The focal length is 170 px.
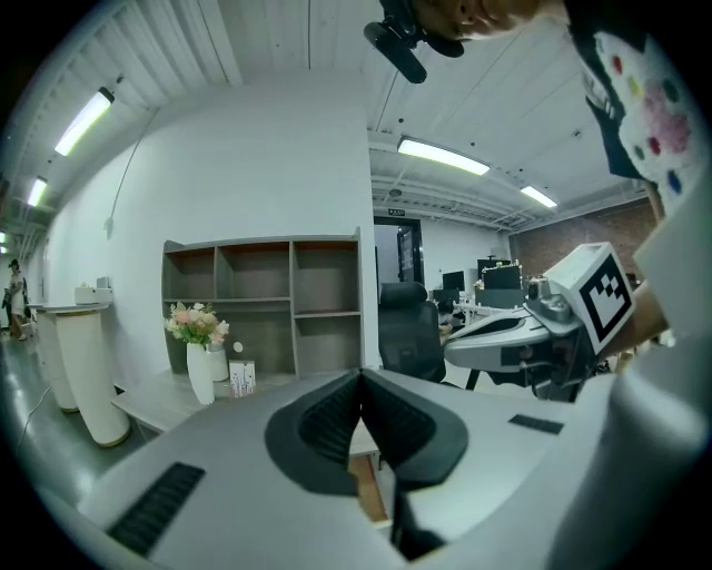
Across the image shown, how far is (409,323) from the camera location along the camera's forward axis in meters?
1.041

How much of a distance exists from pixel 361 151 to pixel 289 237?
0.623 meters

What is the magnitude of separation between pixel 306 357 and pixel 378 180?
2.452m

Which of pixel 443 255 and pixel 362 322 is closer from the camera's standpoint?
pixel 362 322

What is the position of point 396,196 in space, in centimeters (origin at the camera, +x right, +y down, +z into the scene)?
(56.5, -131.4, 226.9)

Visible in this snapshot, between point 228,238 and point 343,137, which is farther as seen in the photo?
point 343,137

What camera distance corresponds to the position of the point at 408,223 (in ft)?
11.125

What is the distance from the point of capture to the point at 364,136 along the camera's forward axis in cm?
76.0

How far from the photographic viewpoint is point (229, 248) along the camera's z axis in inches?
22.51

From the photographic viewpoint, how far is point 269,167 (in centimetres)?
67.8

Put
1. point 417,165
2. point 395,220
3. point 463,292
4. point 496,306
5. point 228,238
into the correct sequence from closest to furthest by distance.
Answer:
point 228,238 → point 496,306 → point 417,165 → point 463,292 → point 395,220

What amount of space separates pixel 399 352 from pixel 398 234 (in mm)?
3121

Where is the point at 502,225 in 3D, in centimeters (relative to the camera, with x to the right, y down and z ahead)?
(375.2, -156.9, 344.1)

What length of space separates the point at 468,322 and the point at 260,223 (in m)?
2.893

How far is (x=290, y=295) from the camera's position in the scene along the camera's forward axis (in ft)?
1.839

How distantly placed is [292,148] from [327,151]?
0.189m

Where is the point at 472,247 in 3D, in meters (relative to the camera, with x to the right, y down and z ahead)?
(2.742, -0.912, 3.536)

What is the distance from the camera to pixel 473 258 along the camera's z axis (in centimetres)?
352.7

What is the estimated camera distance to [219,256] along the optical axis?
1.767 ft

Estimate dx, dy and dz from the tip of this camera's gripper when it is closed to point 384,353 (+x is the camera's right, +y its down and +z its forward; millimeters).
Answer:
(148, 352, 843)

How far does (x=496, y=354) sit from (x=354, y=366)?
0.690 m

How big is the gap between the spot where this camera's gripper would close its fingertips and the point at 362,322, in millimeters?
499

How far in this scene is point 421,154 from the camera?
1371 mm

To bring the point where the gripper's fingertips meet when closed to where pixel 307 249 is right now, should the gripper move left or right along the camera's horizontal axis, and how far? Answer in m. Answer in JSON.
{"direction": "left", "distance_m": 0.225}

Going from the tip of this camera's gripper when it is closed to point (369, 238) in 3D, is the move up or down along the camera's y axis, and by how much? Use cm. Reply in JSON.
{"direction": "up", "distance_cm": 26.6}

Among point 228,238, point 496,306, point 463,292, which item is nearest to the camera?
point 228,238
